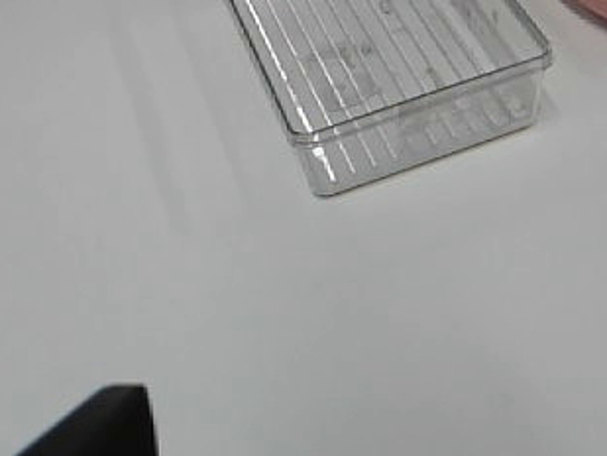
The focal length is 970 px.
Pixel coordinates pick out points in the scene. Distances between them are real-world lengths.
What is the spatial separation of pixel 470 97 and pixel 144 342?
0.612 ft

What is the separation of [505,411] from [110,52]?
12.34 inches

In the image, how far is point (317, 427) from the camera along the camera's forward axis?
1.307 feet

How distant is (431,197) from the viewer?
18.31 inches

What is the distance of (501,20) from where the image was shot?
49.5 cm

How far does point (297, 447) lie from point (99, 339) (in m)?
0.107

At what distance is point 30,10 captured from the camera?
60.0 cm

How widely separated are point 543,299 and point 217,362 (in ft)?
0.473

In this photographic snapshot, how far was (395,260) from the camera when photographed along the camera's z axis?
17.52 inches

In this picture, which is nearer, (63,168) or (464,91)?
(464,91)

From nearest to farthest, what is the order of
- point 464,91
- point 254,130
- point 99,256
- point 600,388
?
point 600,388
point 464,91
point 99,256
point 254,130

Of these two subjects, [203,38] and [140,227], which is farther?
[203,38]

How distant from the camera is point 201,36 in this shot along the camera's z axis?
1.852 ft

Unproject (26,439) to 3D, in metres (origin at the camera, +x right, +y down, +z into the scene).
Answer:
(-0.112, 0.086, 0.418)

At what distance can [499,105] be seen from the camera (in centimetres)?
46.5

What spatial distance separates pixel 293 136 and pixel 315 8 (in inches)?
6.15

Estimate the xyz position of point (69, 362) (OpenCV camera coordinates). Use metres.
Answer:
(-0.100, 0.058, 0.438)

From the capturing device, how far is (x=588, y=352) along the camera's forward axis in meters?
0.400

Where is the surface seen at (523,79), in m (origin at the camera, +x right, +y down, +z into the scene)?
(0.105, -0.071, 0.453)

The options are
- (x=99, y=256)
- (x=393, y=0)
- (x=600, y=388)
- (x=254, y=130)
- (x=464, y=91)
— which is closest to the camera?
(x=600, y=388)

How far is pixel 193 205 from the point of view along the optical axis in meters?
0.485

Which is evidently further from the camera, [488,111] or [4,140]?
[4,140]

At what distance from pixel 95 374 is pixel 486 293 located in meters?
0.172
